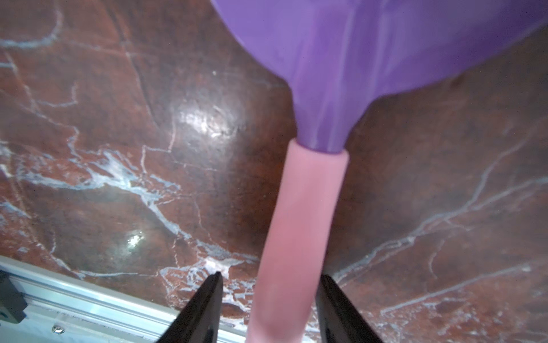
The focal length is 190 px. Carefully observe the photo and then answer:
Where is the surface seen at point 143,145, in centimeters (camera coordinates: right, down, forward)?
(-4.8, -0.9, 7.4)

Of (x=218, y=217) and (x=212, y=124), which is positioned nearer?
(x=212, y=124)

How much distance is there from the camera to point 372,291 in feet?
0.331

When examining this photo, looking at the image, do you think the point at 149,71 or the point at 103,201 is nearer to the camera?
the point at 149,71

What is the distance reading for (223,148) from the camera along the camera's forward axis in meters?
0.070

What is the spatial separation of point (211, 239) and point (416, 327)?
0.129 m

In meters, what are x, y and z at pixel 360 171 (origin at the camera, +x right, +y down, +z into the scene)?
(0.033, 0.000, 0.068)

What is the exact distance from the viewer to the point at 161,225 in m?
0.096

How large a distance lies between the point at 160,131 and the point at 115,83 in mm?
19

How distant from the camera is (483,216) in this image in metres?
0.071

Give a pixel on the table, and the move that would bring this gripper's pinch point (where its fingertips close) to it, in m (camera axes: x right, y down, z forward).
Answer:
(119, 149), offset (-0.059, -0.059, -0.019)

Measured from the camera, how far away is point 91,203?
94mm

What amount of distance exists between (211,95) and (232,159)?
0.071ft

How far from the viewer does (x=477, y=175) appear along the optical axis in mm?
64

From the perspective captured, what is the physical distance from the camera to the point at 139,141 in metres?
0.073

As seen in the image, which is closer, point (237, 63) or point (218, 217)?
point (237, 63)

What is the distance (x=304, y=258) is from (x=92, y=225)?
113 millimetres

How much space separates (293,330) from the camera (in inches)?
2.84
